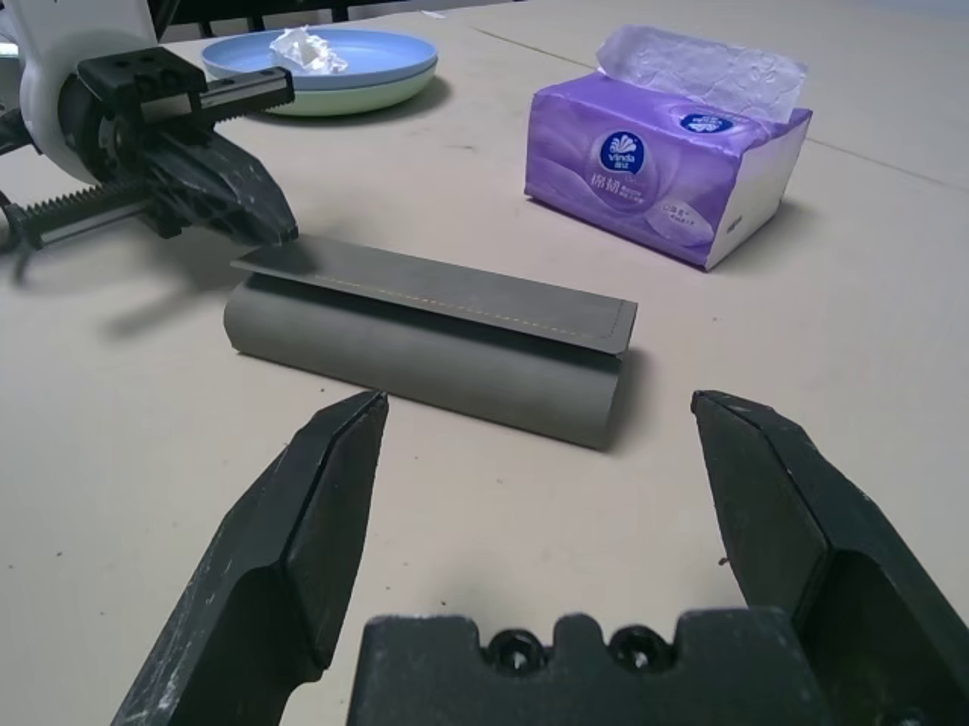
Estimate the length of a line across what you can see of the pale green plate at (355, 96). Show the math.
Physical span ≈ 12.9 cm
Edge pixels: (269, 113), (428, 83)
Apparent span = √((428 − 269)² + (113 − 83)²) = 162 px
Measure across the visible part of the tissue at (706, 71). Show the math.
Physical span ≈ 10.8 cm
Edge pixels: (602, 45), (799, 94)
Apparent span = √((799 − 602)² + (94 − 45)²) = 203 px
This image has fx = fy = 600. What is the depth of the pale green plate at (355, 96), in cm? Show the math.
Distance = focal length × physical span / apparent span = 600 × 12.9 / 162 = 47.8 cm
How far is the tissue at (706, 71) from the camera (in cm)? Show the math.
Distance = focal length × physical span / apparent span = 600 × 10.8 / 203 = 31.9 cm
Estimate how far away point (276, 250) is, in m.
0.243
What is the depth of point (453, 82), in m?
0.551
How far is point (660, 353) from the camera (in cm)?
25.3
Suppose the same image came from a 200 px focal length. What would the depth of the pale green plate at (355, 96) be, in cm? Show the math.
Distance = focal length × physical span / apparent span = 200 × 12.9 / 162 = 15.9 cm
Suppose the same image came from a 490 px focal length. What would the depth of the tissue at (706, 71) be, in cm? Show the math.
Distance = focal length × physical span / apparent span = 490 × 10.8 / 203 = 26.1 cm
